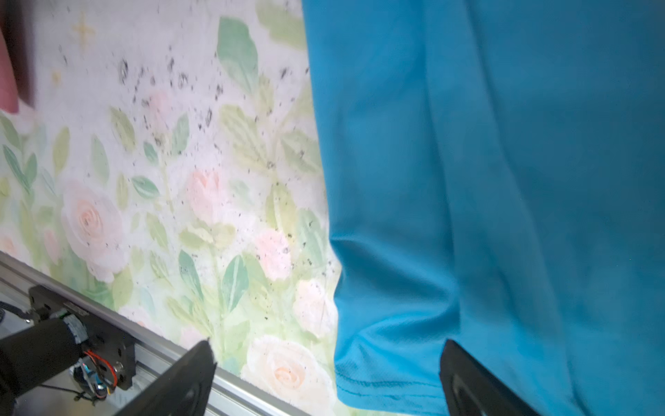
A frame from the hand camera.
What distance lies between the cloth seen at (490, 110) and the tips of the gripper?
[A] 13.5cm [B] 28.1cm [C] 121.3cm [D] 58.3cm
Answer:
[A]
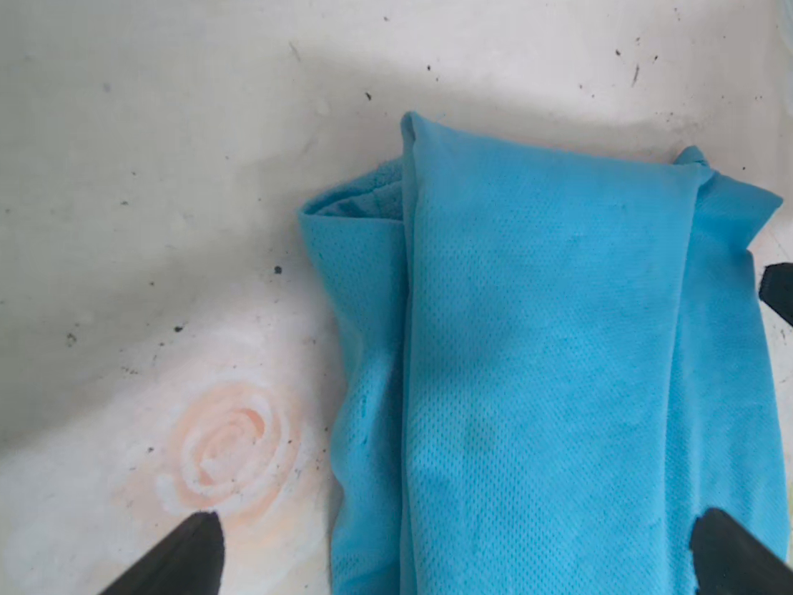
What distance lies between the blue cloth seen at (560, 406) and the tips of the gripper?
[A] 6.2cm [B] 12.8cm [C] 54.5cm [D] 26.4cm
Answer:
[A]
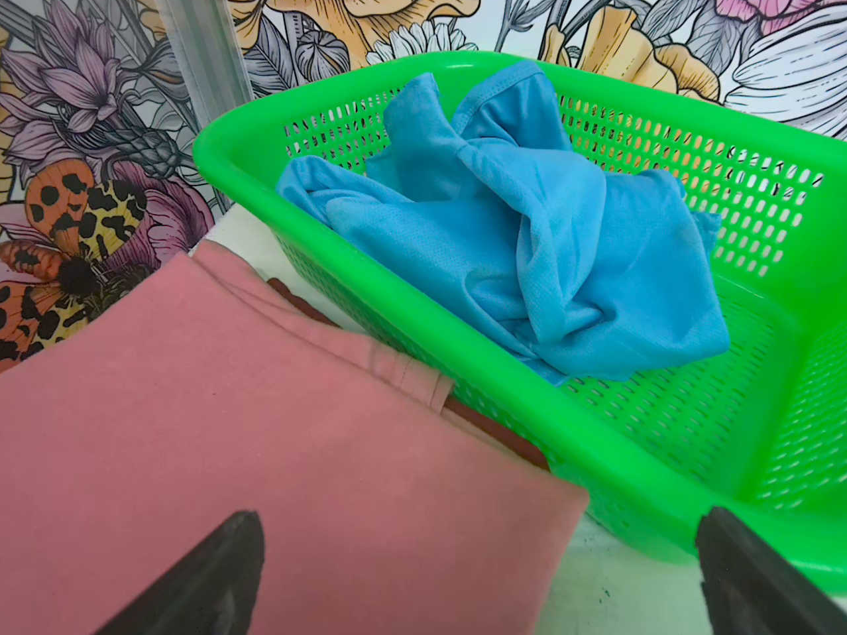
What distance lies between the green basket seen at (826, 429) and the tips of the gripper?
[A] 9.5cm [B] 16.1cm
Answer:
[B]
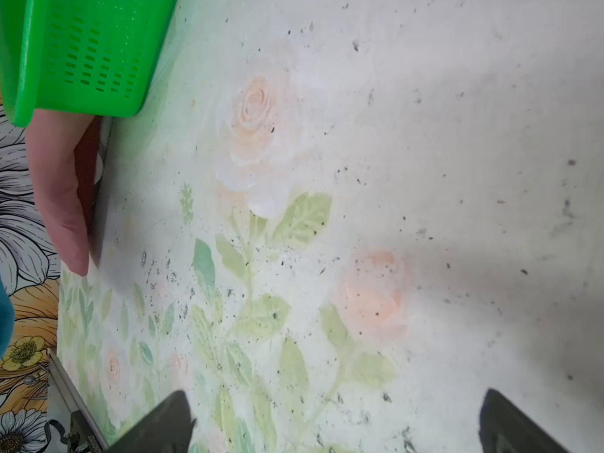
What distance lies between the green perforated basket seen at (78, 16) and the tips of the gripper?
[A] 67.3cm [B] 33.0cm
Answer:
[B]
